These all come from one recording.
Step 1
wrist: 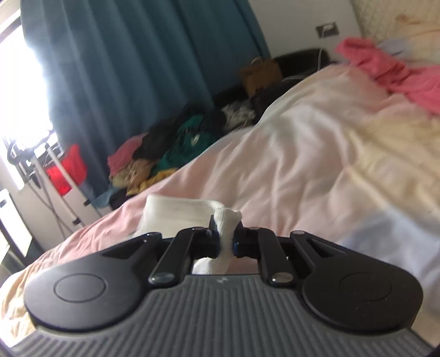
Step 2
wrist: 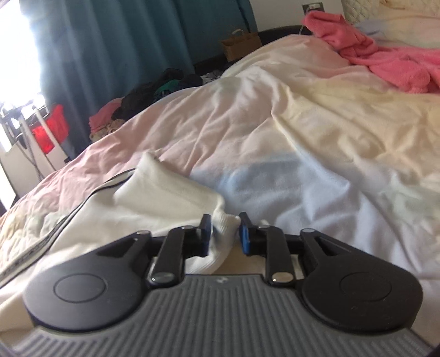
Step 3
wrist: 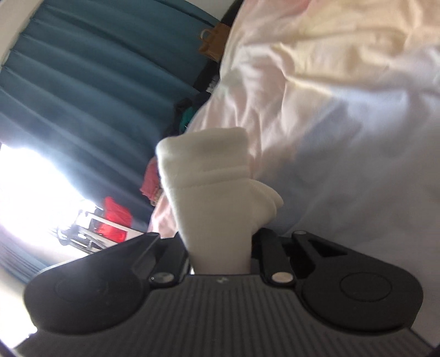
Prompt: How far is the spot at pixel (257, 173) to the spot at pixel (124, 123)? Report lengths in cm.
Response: 142.3 centimetres

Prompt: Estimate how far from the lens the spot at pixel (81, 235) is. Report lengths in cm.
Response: 92.9 centimetres

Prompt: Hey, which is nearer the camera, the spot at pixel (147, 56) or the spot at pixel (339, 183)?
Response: the spot at pixel (339, 183)

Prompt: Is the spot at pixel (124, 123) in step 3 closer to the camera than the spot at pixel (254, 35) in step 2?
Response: no

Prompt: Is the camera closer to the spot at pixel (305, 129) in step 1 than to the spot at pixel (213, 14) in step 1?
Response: yes

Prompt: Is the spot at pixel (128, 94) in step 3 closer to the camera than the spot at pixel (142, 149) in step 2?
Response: no

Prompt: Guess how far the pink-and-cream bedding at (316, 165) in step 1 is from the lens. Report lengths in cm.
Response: 30.0 centimetres

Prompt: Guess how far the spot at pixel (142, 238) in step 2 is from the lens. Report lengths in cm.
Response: 8.1 centimetres

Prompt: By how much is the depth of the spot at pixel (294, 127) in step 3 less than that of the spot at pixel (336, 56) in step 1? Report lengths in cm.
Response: 77.2 centimetres

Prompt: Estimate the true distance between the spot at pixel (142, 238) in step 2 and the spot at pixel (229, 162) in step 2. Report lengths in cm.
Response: 19.3 centimetres

